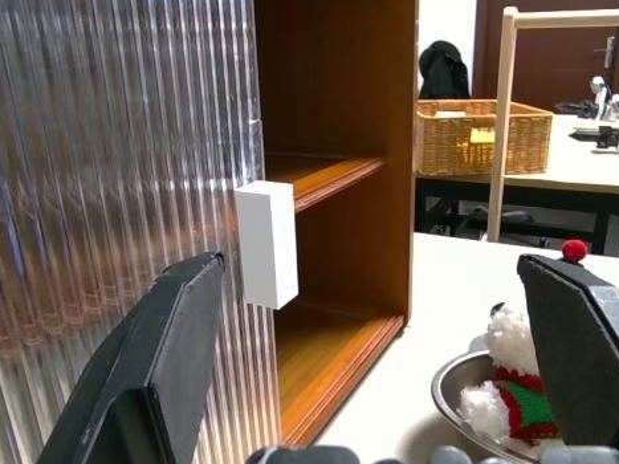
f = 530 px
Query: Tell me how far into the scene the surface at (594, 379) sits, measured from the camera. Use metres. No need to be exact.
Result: 0.08 m
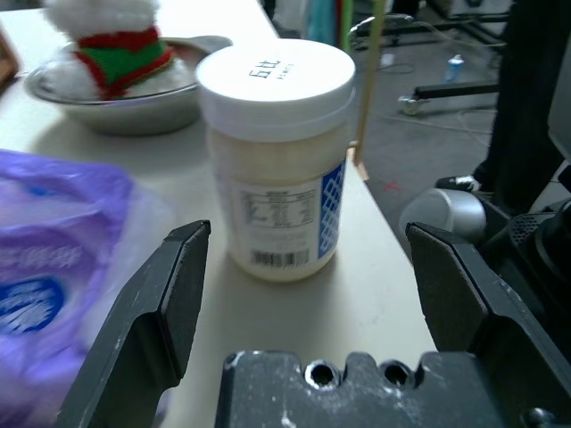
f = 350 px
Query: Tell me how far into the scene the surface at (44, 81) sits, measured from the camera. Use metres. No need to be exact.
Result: 0.27 m
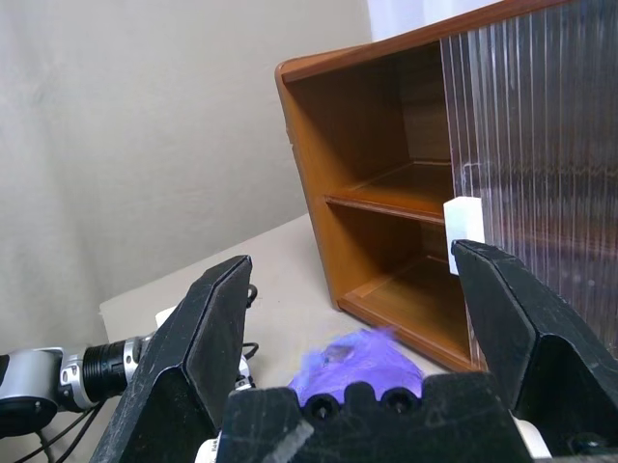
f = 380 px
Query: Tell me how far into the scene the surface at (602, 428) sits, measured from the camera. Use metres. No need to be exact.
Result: 0.06 m
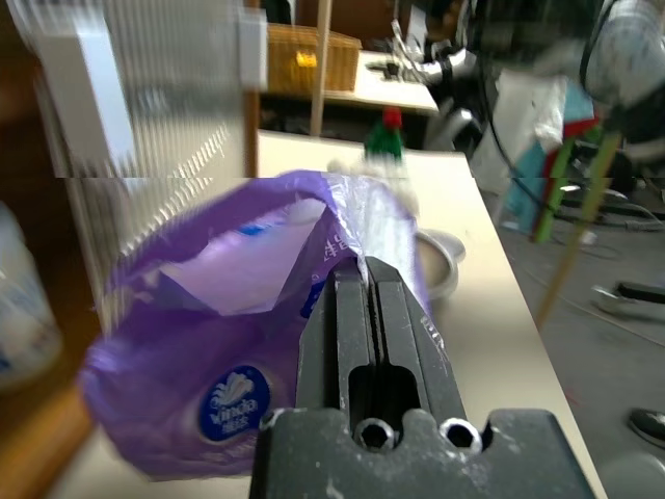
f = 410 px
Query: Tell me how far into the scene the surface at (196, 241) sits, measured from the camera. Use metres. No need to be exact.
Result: 0.13 m
